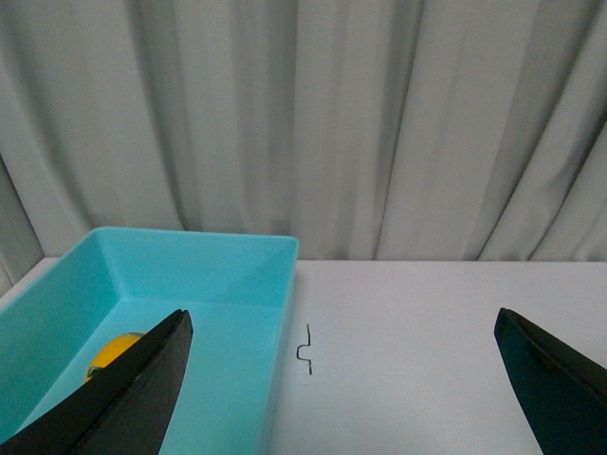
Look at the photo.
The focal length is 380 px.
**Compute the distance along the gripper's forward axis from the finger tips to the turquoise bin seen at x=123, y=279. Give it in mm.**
Roughly 300 millimeters.

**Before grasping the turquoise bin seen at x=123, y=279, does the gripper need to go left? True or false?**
true

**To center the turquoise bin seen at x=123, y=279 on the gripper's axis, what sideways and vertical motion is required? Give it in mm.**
231 millimeters left, 214 millimeters down.

